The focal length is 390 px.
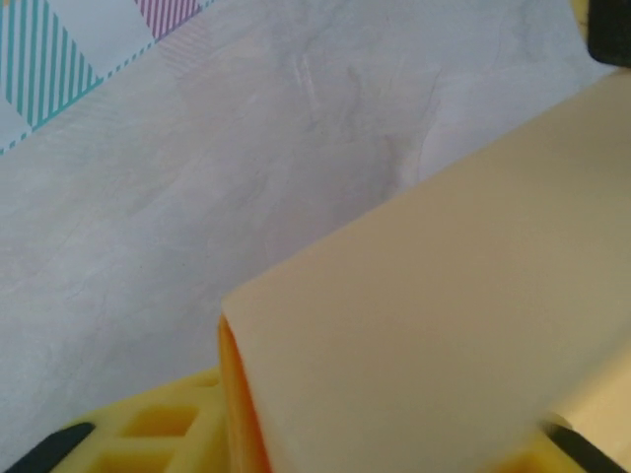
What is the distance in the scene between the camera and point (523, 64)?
259mm

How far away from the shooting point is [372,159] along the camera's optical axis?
0.228 metres

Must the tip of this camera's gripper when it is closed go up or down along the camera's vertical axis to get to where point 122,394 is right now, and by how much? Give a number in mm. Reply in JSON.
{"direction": "down", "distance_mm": 32}

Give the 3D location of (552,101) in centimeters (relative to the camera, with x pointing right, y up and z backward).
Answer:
(14.5, 8.1, -22.8)

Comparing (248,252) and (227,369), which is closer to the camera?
(227,369)

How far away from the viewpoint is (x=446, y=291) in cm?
7.7

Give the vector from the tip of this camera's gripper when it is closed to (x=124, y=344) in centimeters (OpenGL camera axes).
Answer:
(-8.8, -1.5, -8.8)

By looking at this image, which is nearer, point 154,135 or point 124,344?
point 124,344

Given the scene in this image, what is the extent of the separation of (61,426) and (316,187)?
6.50 inches

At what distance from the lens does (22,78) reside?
35.2 cm

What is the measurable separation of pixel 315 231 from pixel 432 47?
195 millimetres

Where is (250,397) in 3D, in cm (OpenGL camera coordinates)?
(-1.2, -3.1, -7.6)

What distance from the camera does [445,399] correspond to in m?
0.061

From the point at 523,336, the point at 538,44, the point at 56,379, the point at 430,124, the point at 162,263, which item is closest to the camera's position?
the point at 523,336

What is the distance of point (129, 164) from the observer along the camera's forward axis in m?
0.279

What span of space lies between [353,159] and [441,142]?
5.2 cm

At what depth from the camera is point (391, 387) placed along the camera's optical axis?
63 millimetres

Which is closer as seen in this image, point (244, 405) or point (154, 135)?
point (244, 405)

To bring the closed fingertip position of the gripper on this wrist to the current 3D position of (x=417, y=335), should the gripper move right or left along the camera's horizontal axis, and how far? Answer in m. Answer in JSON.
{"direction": "right", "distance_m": 0.019}

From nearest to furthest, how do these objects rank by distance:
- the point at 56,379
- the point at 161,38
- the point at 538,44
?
the point at 56,379 → the point at 538,44 → the point at 161,38

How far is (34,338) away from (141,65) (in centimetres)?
30.1

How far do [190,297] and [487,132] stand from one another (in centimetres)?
18.8

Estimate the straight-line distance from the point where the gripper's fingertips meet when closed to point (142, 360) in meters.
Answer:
0.113

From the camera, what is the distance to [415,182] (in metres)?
0.209

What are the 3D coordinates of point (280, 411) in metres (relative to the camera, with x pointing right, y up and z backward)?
(-0.005, -0.029, -0.064)

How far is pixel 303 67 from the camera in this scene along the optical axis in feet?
1.041

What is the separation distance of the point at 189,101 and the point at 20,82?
0.173m
